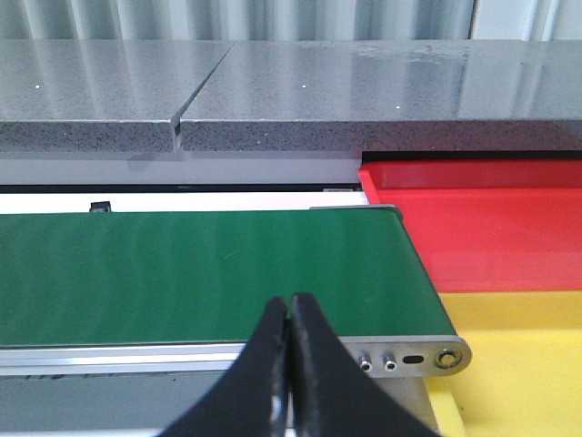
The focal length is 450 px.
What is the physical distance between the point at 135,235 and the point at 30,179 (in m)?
0.306

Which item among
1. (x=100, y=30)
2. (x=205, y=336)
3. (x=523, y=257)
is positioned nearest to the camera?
(x=205, y=336)

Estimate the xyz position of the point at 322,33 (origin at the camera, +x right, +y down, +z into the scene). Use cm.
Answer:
(8.2, -42.0, 108.3)

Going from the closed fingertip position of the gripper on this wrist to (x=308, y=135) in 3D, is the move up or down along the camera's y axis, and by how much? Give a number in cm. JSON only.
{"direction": "up", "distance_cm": 11.7}

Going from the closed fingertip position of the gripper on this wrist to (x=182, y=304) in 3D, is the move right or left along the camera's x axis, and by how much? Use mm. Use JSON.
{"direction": "left", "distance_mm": 69}

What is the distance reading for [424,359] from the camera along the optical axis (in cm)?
25.2

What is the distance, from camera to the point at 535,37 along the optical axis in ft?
3.457

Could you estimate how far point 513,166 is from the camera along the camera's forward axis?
21.63 inches

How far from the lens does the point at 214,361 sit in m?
0.251

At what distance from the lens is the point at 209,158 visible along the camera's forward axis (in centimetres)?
54.9

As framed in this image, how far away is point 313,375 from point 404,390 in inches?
8.77

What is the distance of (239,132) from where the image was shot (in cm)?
52.1

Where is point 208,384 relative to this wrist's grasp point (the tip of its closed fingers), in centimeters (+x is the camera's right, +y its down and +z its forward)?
(-5.2, 7.7, 16.2)

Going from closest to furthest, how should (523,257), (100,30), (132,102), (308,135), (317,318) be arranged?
(317,318), (523,257), (308,135), (132,102), (100,30)

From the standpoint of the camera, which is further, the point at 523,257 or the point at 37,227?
the point at 523,257

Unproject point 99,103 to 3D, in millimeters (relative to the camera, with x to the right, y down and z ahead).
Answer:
(-240, -133, 573)

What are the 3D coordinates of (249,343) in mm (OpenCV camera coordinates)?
(-8, 27, 89)

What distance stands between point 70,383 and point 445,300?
26.1 cm

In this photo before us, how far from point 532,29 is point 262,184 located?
0.855m

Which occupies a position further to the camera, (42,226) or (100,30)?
(100,30)

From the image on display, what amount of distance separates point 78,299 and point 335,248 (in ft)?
0.575

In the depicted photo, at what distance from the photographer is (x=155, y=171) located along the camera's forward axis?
0.560 metres

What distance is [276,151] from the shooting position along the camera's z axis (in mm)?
534

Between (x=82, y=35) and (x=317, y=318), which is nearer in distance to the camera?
(x=317, y=318)

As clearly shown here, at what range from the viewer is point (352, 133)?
521mm

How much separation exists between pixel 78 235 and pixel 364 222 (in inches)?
8.79

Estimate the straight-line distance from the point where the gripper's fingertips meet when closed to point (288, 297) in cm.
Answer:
16.9
